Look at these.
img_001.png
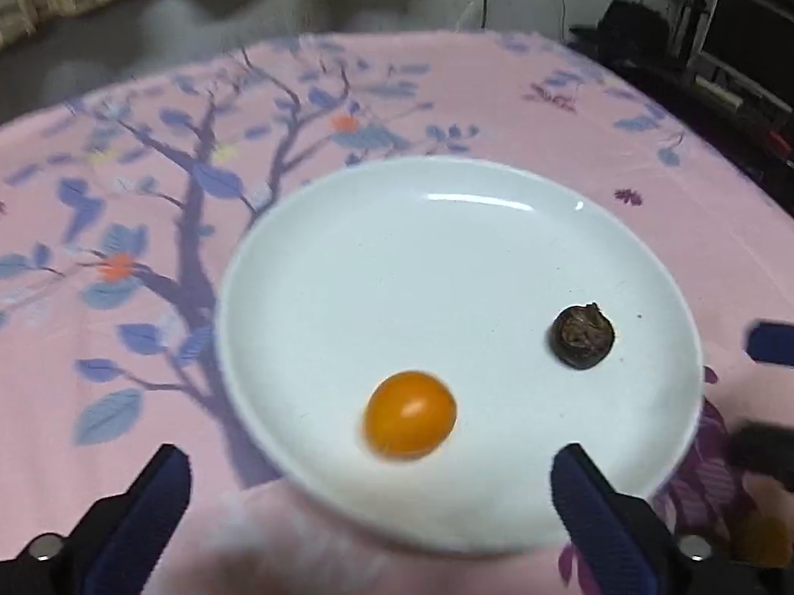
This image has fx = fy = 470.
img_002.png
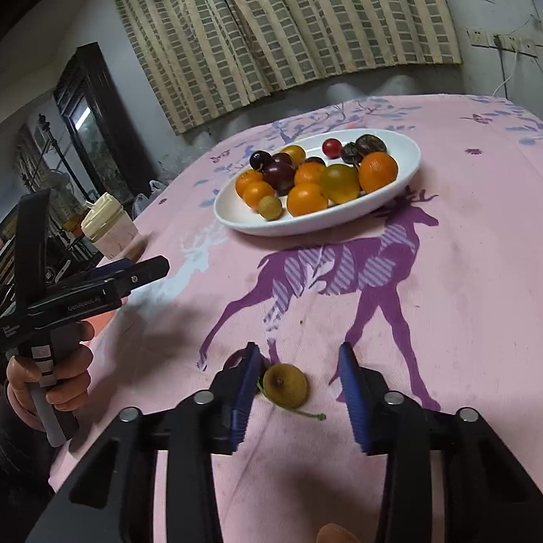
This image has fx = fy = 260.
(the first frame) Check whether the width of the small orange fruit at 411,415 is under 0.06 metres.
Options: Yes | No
Yes
